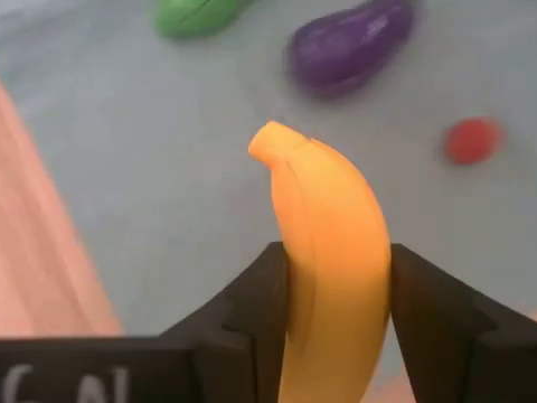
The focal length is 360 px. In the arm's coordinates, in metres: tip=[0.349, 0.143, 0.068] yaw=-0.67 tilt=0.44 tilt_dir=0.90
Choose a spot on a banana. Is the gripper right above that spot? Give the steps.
Banana: at (329, 216)
Where the gripper would land: (344, 261)
Offset right in the image: about -0.005 m
Offset up in the image: about 0.013 m
Image right, in the arm's axes = (cos(yaw), sin(yaw)) = (cos(-0.67), sin(-0.67)) = (0.784, -0.621)
Image up, in the arm's axes = (-sin(yaw), cos(yaw)) = (0.621, 0.784)
Move = offset right * image right + offset up * image up = -0.005 * (0.784, -0.621) + 0.013 * (0.621, 0.784) = (0.004, 0.013) m
Goal = tip + move = (0.349, 0.143) + (0.004, 0.013) = (0.353, 0.156) m
Distance to move = sqrt(0.004^2 + 0.013^2) = 0.014 m
Lined up (within 0.02 m)? 0.014 < 0.02, so yes
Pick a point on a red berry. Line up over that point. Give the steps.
Red berry: at (473, 140)
Where the gripper would land: (344, 261)
Offset right in the image: about 0.067 m
Offset up in the image: about 0.052 m
Image right, in the arm's axes = (cos(yaw), sin(yaw)) = (cos(-0.67), sin(-0.67)) = (0.784, -0.621)
Image up, in the arm's axes = (-sin(yaw), cos(yaw)) = (0.621, 0.784)
Move = offset right * image right + offset up * image up = 0.067 * (0.784, -0.621) + 0.052 * (0.621, 0.784) = (0.085, -0.001) m
Goal = tip + move = (0.349, 0.143) + (0.085, -0.001) = (0.434, 0.142) m
Distance to move = sqrt(0.085^2 + (-0.001)^2) = 0.085 m
Lined up before moving (within 0.02 m)? 0.085 >= 0.02, so no
